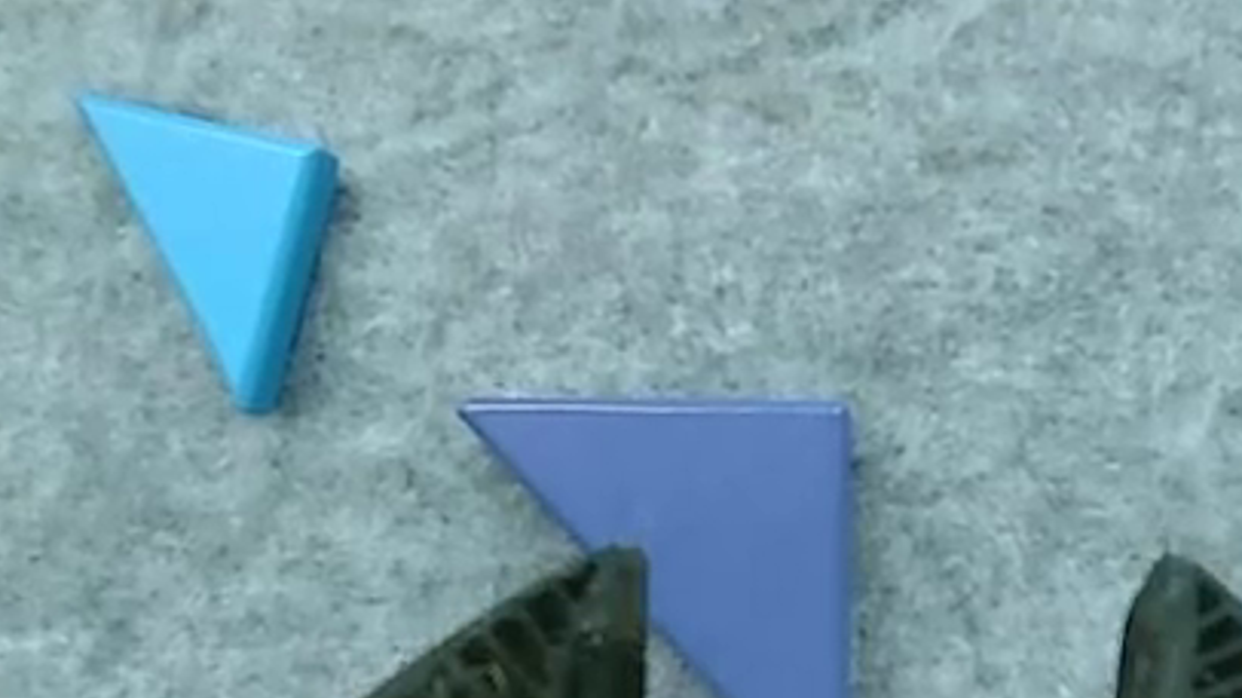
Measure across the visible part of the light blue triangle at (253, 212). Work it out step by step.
Physical span: about 2.4 cm
Endpoints: (165, 259), (338, 168)
Apparent span = sqrt((338 - 165)^2 + (259 - 168)^2) = 195 px
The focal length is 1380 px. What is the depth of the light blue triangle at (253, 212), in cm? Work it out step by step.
Distance = focal length * physical span / apparent span = 1380 * 2.4 / 195 = 17.0 cm
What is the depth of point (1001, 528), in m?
0.166
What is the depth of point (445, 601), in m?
0.171
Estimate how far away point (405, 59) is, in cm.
18.2
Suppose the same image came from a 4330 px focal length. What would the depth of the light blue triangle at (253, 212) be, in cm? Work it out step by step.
Distance = focal length * physical span / apparent span = 4330 * 2.4 / 195 = 53.3 cm
